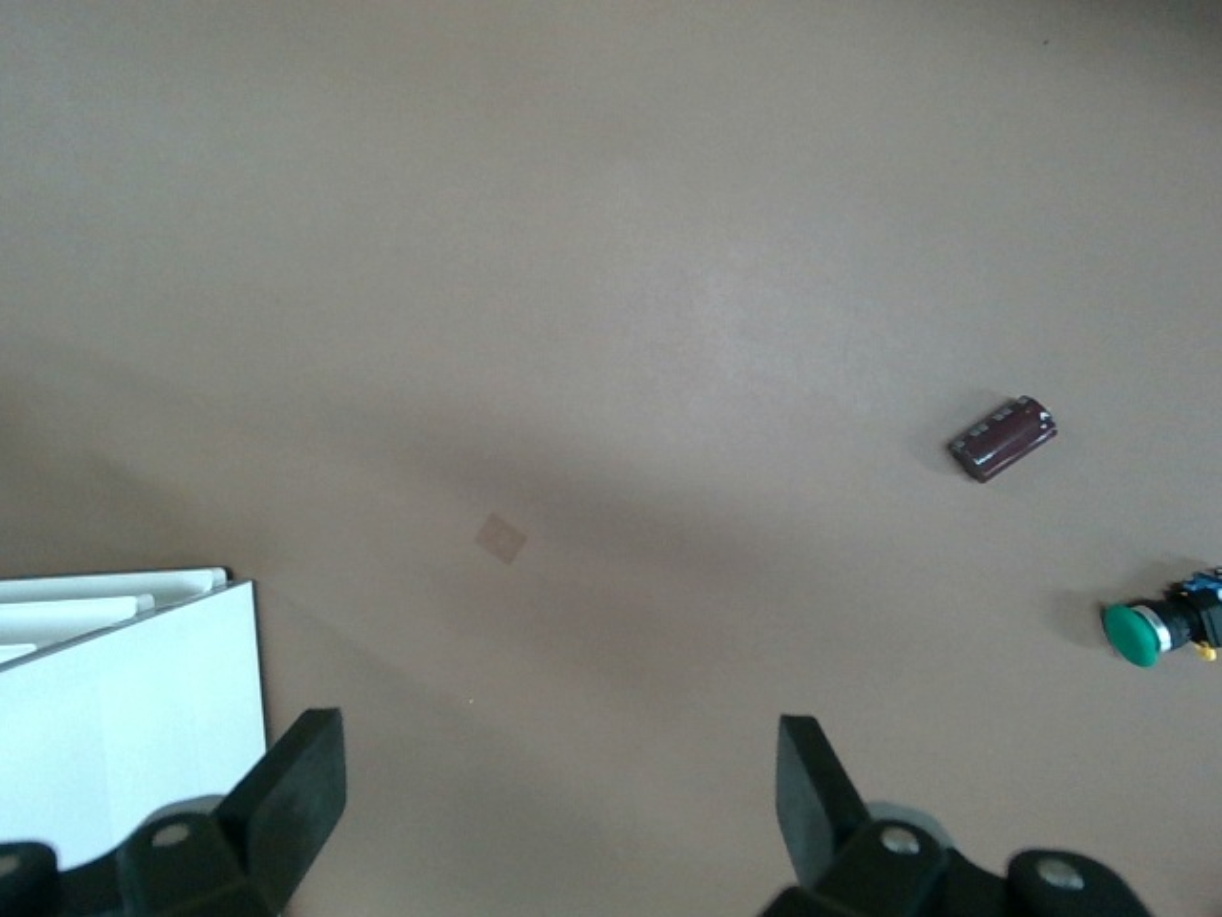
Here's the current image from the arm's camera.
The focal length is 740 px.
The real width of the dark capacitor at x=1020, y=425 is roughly 3.0 cm.
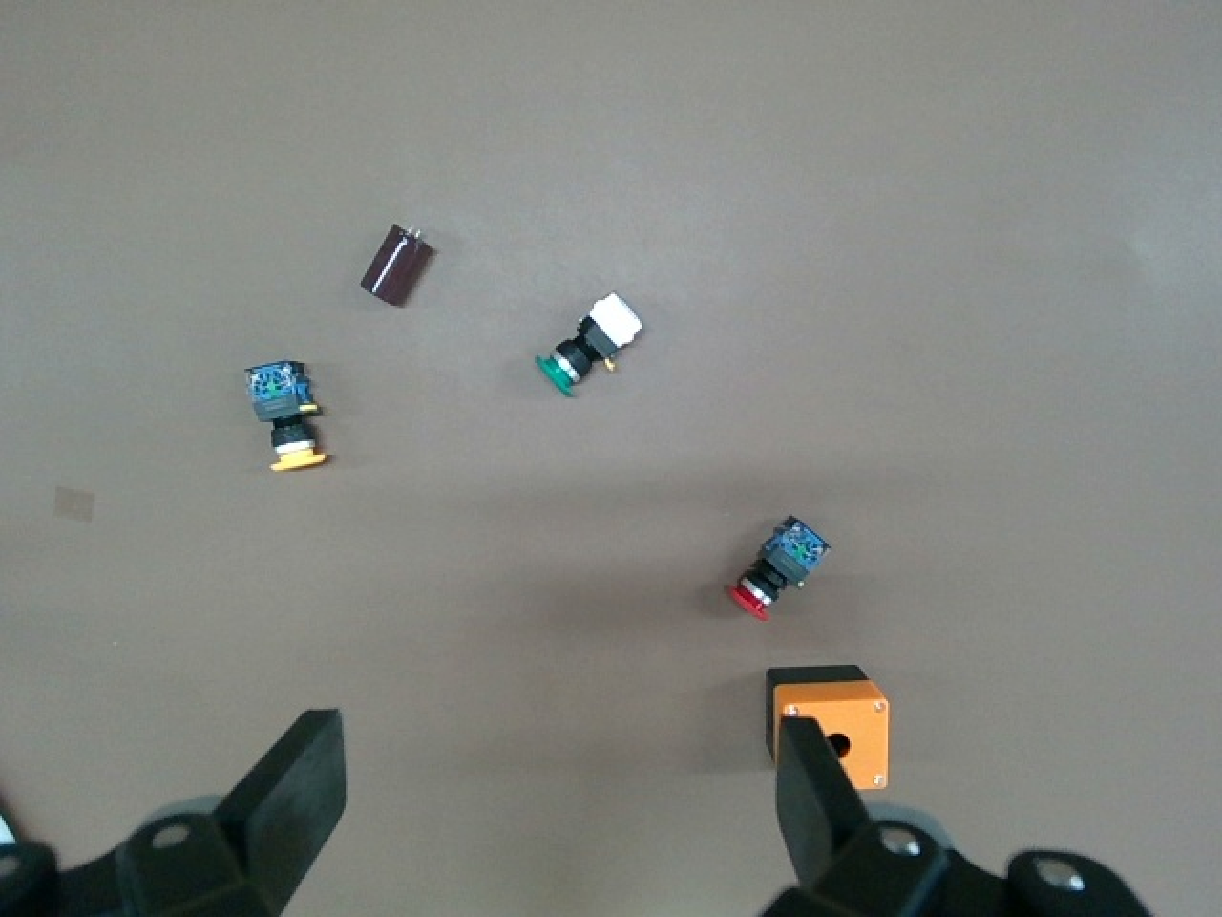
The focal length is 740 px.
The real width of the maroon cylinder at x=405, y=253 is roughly 3.3 cm.
